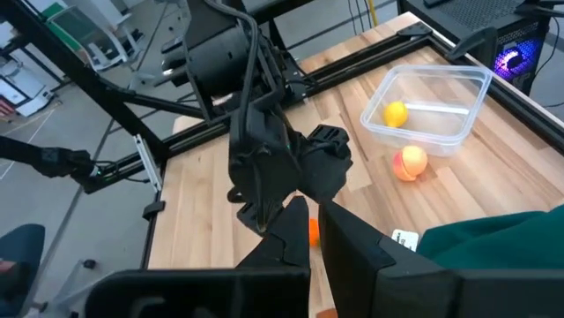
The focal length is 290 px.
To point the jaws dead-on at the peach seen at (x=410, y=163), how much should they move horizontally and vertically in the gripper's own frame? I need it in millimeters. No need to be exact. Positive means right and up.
[193, -105]
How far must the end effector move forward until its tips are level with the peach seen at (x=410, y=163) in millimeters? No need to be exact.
320
